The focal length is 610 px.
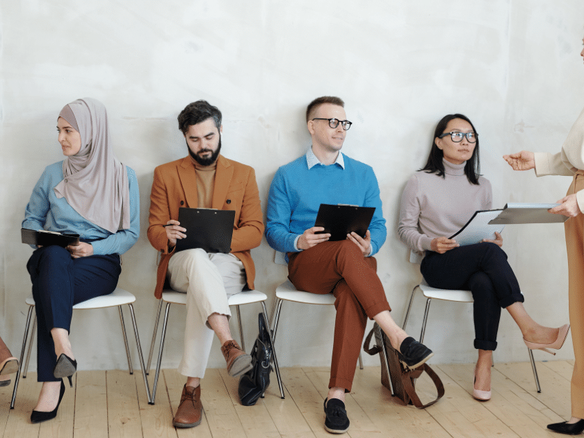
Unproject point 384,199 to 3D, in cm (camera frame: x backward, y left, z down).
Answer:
(-330, -49, -11)

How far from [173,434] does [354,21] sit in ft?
7.11

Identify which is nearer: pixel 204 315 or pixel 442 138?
pixel 204 315

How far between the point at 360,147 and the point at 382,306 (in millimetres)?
1048

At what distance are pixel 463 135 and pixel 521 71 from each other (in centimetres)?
58

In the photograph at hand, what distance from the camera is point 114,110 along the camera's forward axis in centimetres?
295

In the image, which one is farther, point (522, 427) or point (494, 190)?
point (494, 190)

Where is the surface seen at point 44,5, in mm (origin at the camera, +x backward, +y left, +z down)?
(-2838, 1166, -1009)

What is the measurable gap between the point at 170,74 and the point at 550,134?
2.08 m

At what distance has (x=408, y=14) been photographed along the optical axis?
323cm

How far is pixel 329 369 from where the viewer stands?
3.23 meters

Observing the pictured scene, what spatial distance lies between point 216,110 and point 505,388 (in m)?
1.92

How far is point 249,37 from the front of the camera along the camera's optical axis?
10.0ft

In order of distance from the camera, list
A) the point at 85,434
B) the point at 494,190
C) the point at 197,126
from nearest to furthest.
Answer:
the point at 85,434 < the point at 197,126 < the point at 494,190

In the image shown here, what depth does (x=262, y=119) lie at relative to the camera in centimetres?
312

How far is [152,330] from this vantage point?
309 cm

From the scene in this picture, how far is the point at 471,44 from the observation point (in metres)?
3.32

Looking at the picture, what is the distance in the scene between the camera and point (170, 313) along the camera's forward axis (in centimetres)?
308

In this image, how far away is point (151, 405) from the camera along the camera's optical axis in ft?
8.55

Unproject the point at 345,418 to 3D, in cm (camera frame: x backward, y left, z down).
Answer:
(-243, -21, 79)

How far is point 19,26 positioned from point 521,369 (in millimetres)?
3078

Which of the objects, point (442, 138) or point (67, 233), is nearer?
point (67, 233)

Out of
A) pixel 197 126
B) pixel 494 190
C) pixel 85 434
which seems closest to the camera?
pixel 85 434
